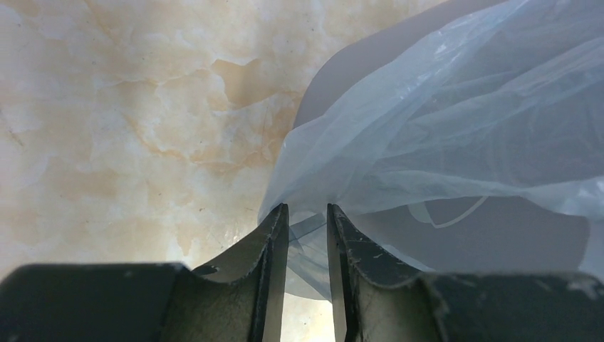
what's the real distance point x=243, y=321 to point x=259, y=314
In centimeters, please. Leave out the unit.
1.7

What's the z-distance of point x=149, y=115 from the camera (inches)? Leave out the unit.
6.4

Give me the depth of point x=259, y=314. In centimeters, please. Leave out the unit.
7.3

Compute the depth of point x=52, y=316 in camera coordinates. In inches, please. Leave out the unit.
1.2

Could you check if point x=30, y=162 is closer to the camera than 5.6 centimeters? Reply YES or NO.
NO

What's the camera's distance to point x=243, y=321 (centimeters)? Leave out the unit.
5.7

